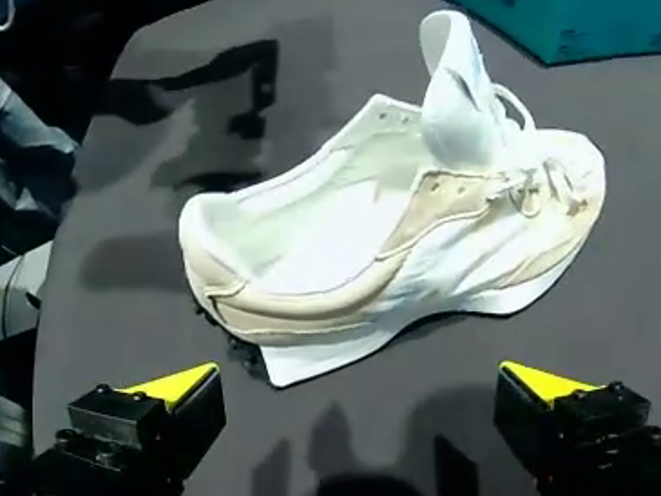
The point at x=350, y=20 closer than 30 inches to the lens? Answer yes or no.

Yes

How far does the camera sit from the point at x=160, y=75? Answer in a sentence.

The depth is 20.8 inches.

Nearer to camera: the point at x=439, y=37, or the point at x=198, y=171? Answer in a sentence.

The point at x=439, y=37 is the nearer one.

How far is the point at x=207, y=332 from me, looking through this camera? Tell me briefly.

Approximately 10.3 inches.

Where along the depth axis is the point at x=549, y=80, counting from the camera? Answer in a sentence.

The point at x=549, y=80 sits about 14.3 inches away.

